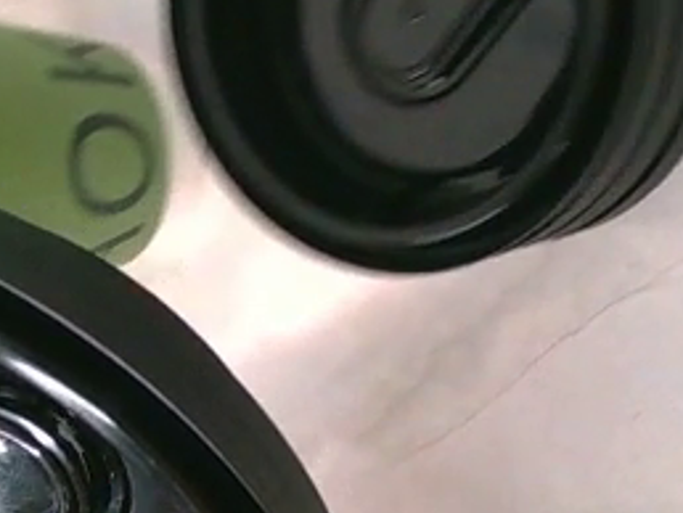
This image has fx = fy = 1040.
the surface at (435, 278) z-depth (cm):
24.6
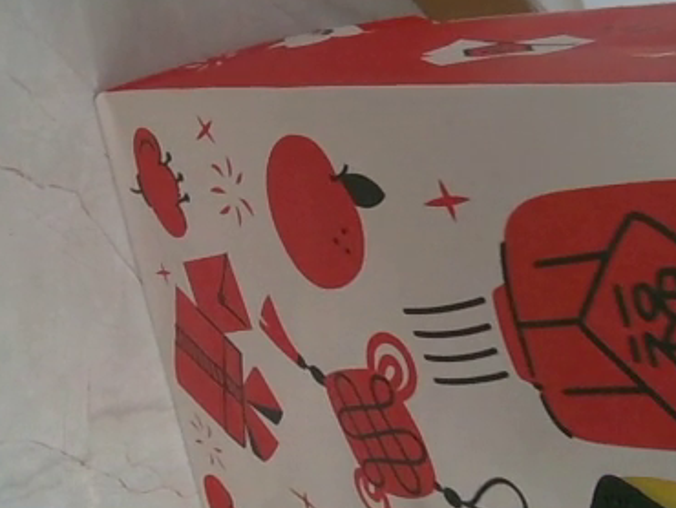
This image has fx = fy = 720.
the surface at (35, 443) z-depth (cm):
24.8
